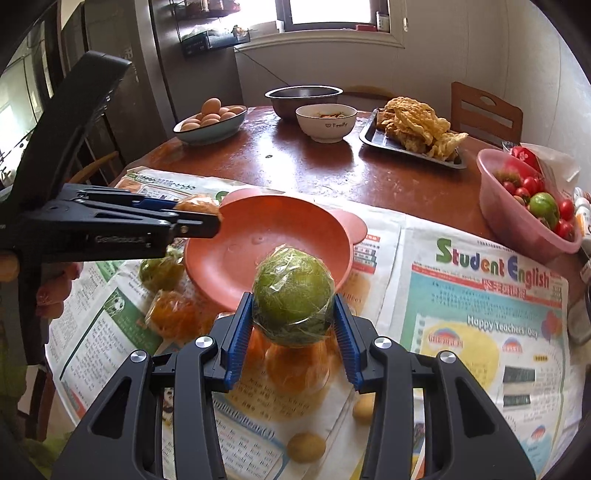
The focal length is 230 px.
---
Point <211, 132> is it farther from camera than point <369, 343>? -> Yes.
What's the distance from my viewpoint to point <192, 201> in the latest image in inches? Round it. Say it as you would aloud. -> Seven inches.
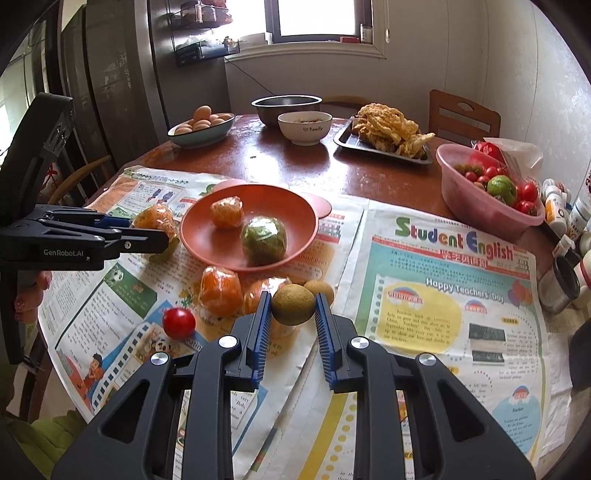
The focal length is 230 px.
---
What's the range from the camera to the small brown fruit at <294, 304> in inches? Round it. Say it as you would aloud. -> Four inches.
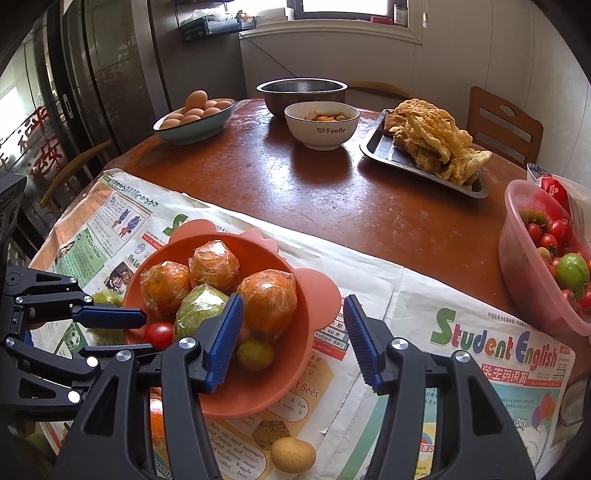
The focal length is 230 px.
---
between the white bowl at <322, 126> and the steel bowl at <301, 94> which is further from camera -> The steel bowl.
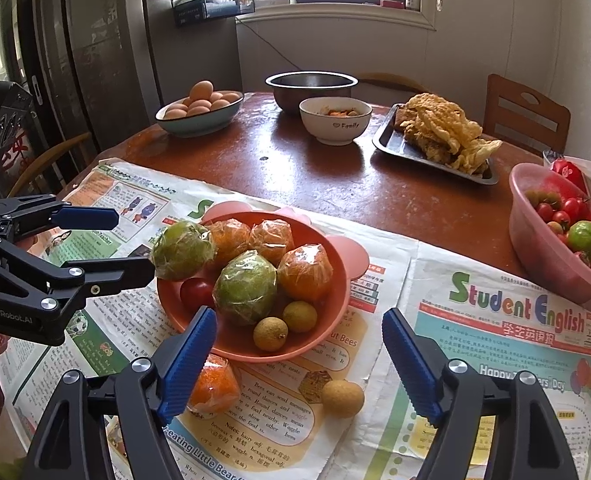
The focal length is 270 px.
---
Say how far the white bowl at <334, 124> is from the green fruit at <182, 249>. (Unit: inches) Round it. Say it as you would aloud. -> Eleven inches.
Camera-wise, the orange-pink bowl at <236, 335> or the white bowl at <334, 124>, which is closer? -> The orange-pink bowl.
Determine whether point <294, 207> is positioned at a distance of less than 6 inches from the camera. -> No.
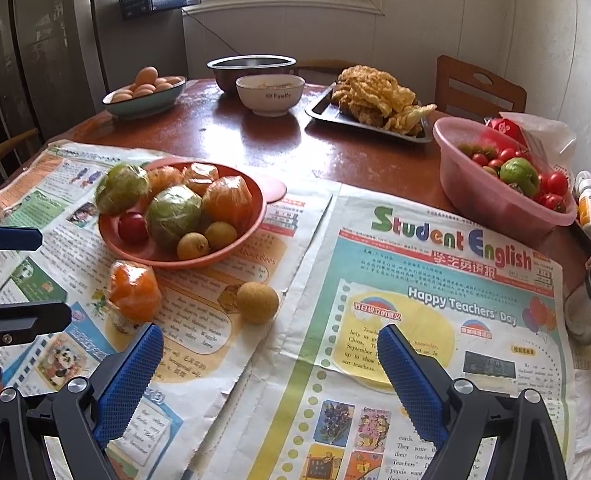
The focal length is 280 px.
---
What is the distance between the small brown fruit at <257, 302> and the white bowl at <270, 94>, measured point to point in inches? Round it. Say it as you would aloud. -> Thirteen inches.
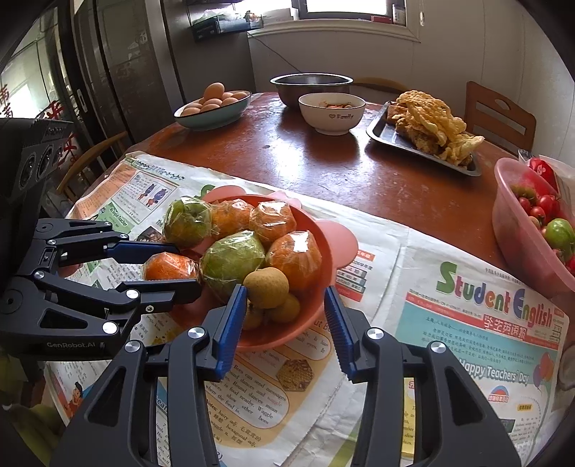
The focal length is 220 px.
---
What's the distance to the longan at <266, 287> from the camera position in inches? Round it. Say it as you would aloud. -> Five inches.
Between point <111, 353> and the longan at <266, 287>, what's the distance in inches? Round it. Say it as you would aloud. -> Four inches.
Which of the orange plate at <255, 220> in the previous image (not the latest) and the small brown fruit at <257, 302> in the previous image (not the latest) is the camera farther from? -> The orange plate.
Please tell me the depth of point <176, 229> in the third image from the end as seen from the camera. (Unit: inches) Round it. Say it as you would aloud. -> Seven inches.
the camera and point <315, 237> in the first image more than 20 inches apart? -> No.
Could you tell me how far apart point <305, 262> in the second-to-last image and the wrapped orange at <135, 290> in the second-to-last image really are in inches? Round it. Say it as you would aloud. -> Five inches.
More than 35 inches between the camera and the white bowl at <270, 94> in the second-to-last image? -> No.
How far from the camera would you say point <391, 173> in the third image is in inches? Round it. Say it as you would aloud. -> Eleven inches.
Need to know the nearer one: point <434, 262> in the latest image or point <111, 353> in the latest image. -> Point <111, 353> in the latest image.
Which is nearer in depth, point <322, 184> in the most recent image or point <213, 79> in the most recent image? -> Point <322, 184> in the most recent image.
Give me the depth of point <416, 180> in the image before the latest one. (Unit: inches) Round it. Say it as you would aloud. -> Thirteen inches.
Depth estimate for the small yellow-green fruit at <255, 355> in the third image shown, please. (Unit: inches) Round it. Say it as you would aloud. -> Five inches.
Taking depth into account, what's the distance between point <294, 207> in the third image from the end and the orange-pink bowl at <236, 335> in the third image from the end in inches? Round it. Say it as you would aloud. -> Six inches.
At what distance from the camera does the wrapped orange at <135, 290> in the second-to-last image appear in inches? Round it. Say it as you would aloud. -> Six inches.
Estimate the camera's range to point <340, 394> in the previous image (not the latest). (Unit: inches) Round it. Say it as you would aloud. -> Six inches.
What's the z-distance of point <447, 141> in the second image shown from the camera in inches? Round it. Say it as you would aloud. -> Twenty inches.
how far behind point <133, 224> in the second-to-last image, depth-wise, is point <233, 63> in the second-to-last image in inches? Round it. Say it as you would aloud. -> Fourteen inches.
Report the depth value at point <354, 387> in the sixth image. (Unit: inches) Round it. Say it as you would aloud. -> Five inches.
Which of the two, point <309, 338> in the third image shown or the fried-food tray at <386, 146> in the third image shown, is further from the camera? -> The fried-food tray at <386, 146> in the third image shown.
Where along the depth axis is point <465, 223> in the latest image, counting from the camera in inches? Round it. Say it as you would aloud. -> Eight inches.
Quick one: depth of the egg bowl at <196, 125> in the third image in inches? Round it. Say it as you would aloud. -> Thirteen inches.
